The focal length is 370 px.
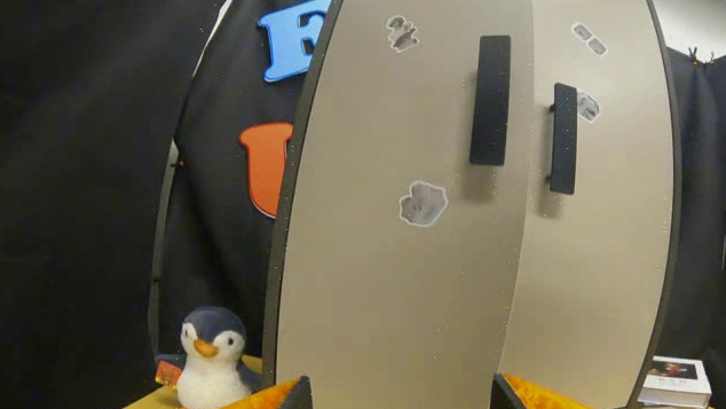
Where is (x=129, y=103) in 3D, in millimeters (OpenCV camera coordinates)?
(-492, -241, 627)

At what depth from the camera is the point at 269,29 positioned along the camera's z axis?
2.855 ft

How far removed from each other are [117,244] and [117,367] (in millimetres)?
320

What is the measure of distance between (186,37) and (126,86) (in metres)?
0.242

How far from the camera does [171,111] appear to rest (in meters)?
0.766

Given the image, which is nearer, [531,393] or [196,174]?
[531,393]

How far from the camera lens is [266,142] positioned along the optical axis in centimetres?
83.0

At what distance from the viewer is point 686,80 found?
68.0 centimetres

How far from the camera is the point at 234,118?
84.0 centimetres

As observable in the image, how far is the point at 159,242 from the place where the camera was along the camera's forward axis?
82.2cm

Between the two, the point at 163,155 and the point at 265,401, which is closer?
the point at 265,401

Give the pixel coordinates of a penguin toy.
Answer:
(210, 362)

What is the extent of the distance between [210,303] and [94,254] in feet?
1.045

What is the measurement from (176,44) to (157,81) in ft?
0.413

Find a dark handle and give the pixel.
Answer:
(490,100)

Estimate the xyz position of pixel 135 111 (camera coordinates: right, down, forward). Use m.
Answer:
(-0.488, -0.227, 0.650)

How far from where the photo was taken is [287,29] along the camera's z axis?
865mm

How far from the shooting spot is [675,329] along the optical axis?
0.613m

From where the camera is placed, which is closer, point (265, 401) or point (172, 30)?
point (265, 401)
